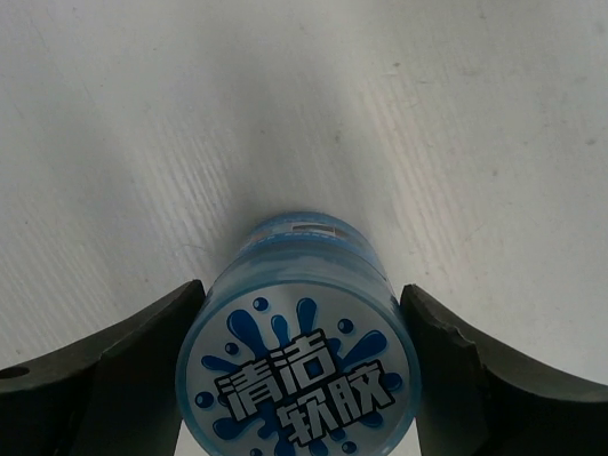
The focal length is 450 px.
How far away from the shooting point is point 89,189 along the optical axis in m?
0.179

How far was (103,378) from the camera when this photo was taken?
78mm

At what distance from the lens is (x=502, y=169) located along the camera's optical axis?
0.174 m

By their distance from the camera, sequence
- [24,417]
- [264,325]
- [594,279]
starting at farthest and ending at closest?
[594,279]
[264,325]
[24,417]

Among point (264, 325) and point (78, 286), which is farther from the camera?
point (78, 286)

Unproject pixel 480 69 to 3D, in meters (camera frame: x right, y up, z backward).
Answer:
(0.066, 0.059, -0.165)

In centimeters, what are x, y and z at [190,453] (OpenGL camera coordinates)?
(-5.4, -10.6, -20.9)

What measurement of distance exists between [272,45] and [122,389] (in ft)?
0.417

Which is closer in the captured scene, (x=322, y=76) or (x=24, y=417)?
(x=24, y=417)

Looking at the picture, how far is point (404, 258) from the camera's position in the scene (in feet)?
0.601

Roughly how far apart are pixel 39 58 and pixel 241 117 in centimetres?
7.5

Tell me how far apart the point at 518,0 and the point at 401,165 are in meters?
0.071

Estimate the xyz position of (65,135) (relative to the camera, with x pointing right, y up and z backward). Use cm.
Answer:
(-9.0, 3.5, -17.4)

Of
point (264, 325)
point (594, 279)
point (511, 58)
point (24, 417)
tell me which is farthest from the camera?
point (594, 279)

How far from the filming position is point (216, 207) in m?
0.179

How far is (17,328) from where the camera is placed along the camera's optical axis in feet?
0.638

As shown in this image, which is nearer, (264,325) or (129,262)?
(264,325)

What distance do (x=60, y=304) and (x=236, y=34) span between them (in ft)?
0.432

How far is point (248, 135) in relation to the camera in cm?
17.2

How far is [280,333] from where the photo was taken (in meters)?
0.104

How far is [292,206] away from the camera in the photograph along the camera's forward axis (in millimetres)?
179

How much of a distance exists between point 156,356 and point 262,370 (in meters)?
0.025

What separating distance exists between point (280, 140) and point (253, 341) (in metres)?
0.090
